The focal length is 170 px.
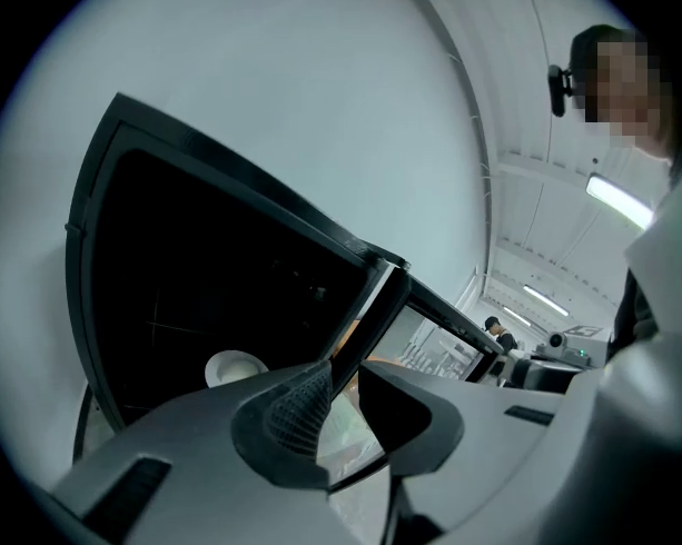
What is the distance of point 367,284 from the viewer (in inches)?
10.36

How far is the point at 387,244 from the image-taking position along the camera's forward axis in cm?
107.1

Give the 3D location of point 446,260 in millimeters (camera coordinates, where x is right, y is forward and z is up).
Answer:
(1174, 1683, 136)

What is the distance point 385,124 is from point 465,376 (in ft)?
3.642

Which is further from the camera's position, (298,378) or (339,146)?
(339,146)

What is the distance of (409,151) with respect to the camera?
2.814ft

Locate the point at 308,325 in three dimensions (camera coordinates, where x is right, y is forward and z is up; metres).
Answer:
(-0.062, 0.307, -0.100)

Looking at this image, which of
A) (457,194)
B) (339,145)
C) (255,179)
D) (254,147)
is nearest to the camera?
(255,179)

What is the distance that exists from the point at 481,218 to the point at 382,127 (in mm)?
2090

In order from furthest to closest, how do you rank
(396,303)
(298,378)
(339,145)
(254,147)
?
1. (339,145)
2. (254,147)
3. (396,303)
4. (298,378)

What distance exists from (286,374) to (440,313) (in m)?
0.265

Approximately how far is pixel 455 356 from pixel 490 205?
275.3cm

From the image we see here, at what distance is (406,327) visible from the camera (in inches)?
11.00

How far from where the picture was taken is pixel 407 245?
1194 mm

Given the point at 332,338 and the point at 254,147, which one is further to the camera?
the point at 254,147

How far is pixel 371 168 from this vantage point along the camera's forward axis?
779mm

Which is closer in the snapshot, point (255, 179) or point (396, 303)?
point (255, 179)

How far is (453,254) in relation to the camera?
5.644ft

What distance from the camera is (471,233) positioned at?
182.1 cm

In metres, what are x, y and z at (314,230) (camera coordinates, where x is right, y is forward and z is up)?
(-0.028, 0.175, 0.044)

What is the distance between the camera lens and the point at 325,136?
23.49 inches

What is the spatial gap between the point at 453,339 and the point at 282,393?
1.144ft

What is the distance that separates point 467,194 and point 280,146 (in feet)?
6.029
